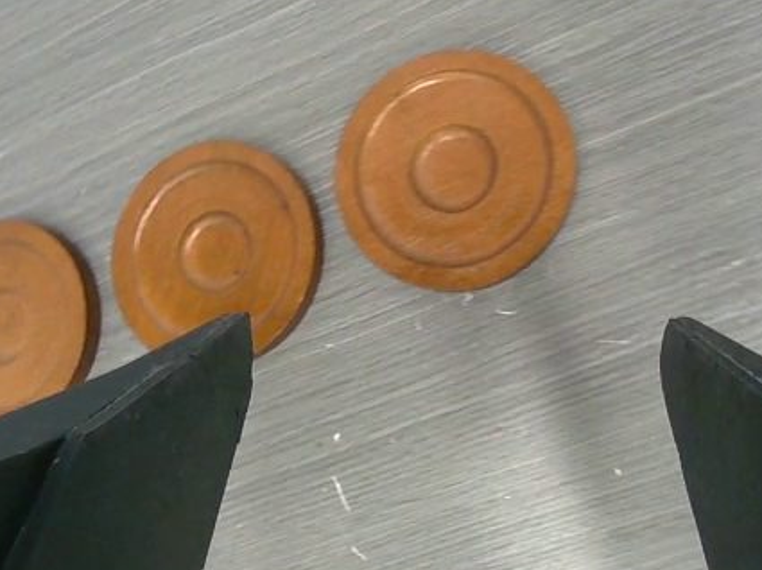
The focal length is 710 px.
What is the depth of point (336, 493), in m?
0.313
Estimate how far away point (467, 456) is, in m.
0.303
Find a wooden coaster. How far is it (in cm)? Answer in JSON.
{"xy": [4, 316], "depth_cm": 36.0}
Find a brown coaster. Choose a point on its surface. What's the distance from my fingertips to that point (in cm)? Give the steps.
Where the fingertips would meet: pixel (453, 332), depth ≈ 14.9 cm
Brown coaster: pixel (456, 151), depth ≈ 31.5 cm
Forward = object depth - fingertip depth = 31.5 - 14.9 = 16.6 cm
Right of the fingertips ≈ -0.1 cm
Down from the fingertips ≈ -6.1 cm
Distance = √(forward² + right² + down²) = √(16.6² + (-0.1)² + (-6.1)²) = 17.7 cm
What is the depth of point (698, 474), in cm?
12.5
